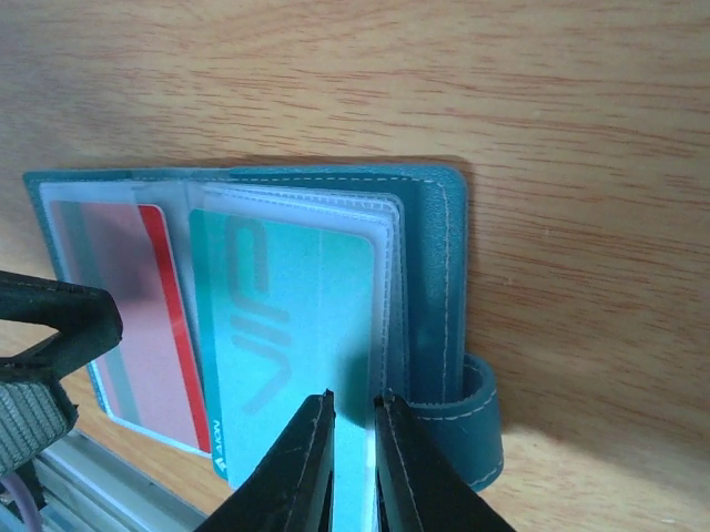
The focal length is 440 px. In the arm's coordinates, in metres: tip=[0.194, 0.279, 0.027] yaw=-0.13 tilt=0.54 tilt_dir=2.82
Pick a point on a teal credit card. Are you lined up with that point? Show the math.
Teal credit card: pixel (284, 288)
Where the gripper would land: (360, 410)
Error right in the picture ≈ -0.020 m
Error up in the picture ≈ 0.024 m
Picture right, in the arm's axes = (cos(yaw), sin(yaw)) = (cos(-0.13), sin(-0.13)) = (0.992, -0.130)
Picture up, in the arm's axes = (-sin(yaw), cos(yaw)) = (0.130, 0.992)
Move = error right × picture right + error up × picture up = -0.020 × (0.992, -0.130) + 0.024 × (0.130, 0.992) = (-0.017, 0.026) m
New position = tip + move = (0.194, 0.279) + (-0.017, 0.026) = (0.177, 0.305) m
Length of the move = √((-0.017)² + 0.026²) = 0.031 m
Lined up (within 0.02 m)? 0.031 ≥ 0.02, so no
